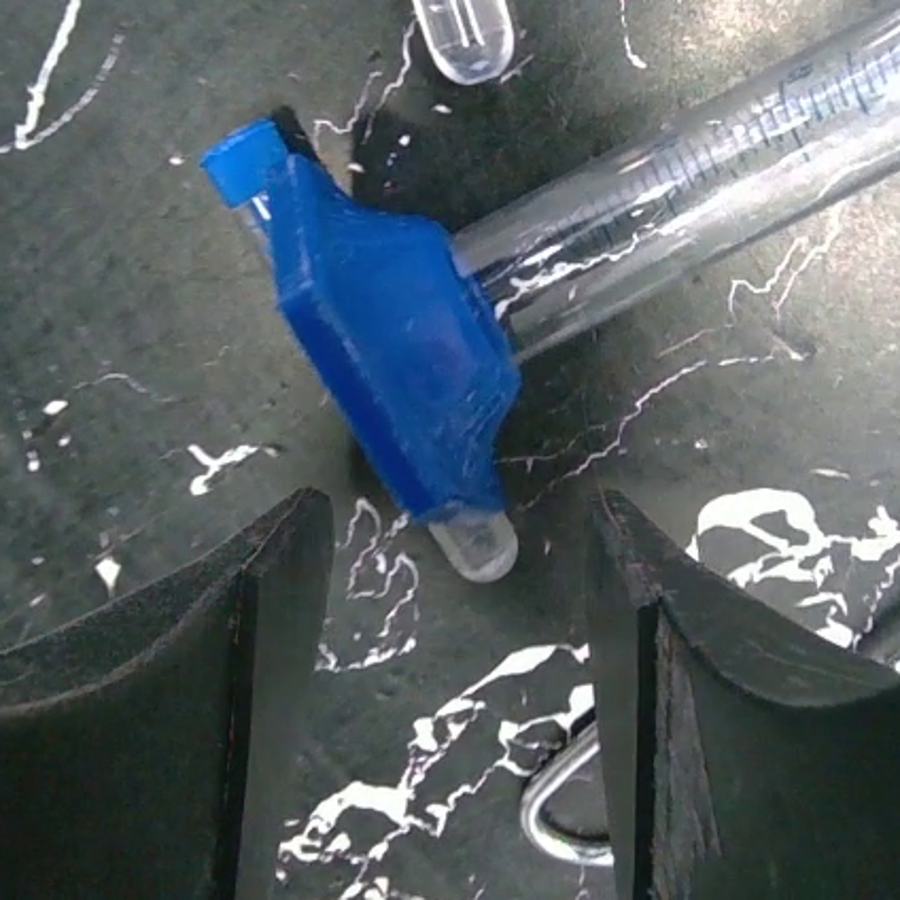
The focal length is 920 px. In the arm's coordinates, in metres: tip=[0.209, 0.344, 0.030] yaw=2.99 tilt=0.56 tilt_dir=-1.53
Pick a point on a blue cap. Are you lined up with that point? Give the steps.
Blue cap: pixel (387, 315)
Going straight down, the gripper lands at: (463, 471)
Offset right in the picture: about -0.003 m
Offset up in the picture: about 0.039 m
Picture right, in the arm's axes = (cos(yaw), sin(yaw)) = (cos(2.99), sin(2.99)) = (-0.989, 0.151)
Picture up, in the arm's axes = (-sin(yaw), cos(yaw)) = (-0.151, -0.989)
Move = offset right * picture right + offset up * picture up = -0.003 * (-0.989, 0.151) + 0.039 * (-0.151, -0.989) = (-0.003, -0.039) m
Goal = tip + move = (0.209, 0.344) + (-0.003, -0.039) = (0.206, 0.305) m
Length of the move = sqrt((-0.003)^2 + (-0.039)^2) = 0.039 m
Lined up (within 0.02 m)? 0.039 >= 0.02, so no
